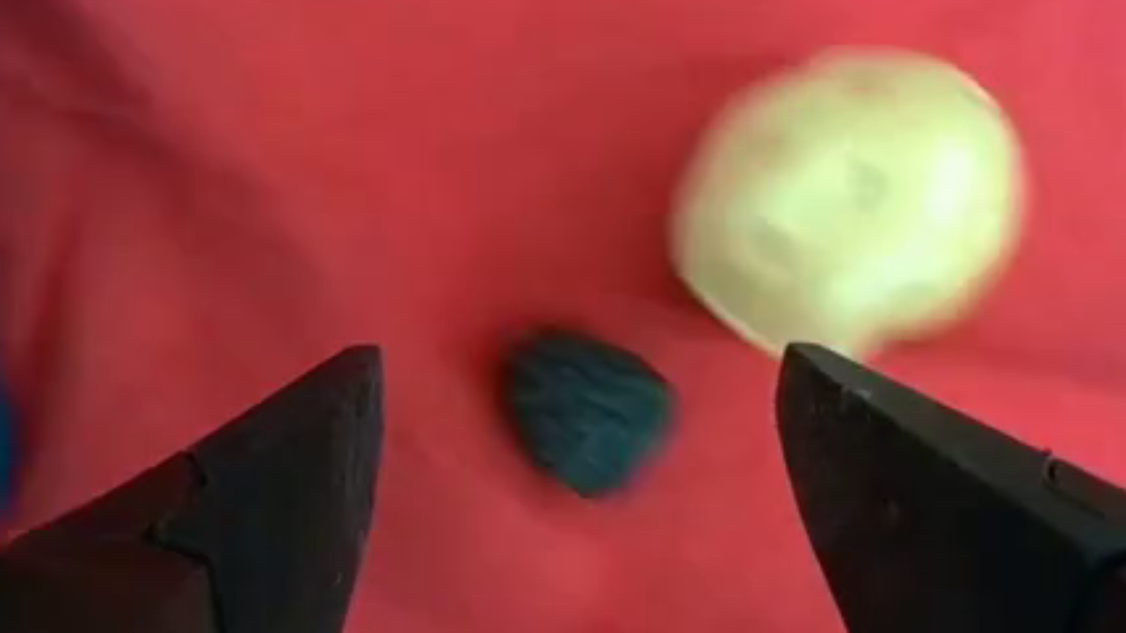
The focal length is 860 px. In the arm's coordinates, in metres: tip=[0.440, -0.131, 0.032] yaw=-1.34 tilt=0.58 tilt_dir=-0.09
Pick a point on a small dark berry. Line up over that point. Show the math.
Small dark berry: at (584, 407)
Going straight down, the gripper lands at: (503, 389)
Error right in the image ≈ 0.013 m
Error up in the image ≈ -0.003 m
Image right, in the arm's axes = (cos(yaw), sin(yaw)) = (cos(-1.34), sin(-1.34)) = (0.229, -0.973)
Image up, in the arm's axes = (-sin(yaw), cos(yaw)) = (0.973, 0.229)
Move = error right * image right + error up * image up = 0.013 * (0.229, -0.973) + (-0.003) * (0.973, 0.229) = (0.000, -0.013) m
Goal = tip + move = (0.440, -0.131) + (0.000, -0.013) = (0.440, -0.144) m
Length of the move = sqrt(0.000^2 + (-0.013)^2) = 0.013 m
Lined up before the move (within 0.02 m)? 0.013 < 0.02, so yes
